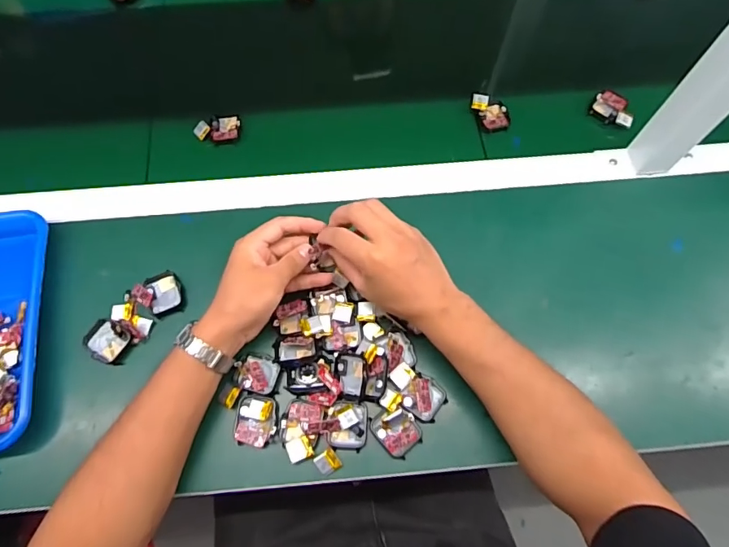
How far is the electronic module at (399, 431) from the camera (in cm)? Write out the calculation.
Opposite edges: (378, 413), (413, 447)
True size ≈ 4.6 cm
Apparent size = √((413 − 378)² + (447 − 413)²) = 49 px
Focal length ≈ 470 px
Distance from the camera = focal length × true size / apparent size = 470 × 4.6 / 49 = 44.1 cm
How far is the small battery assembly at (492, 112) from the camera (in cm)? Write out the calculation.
Opposite edges: (488, 94), (488, 133)
True size ≈ 4.8 cm
Apparent size = 133 − 94 = 39 px
Distance from the camera = focal length × true size / apparent size = 470 × 4.8 / 39 = 57.8 cm
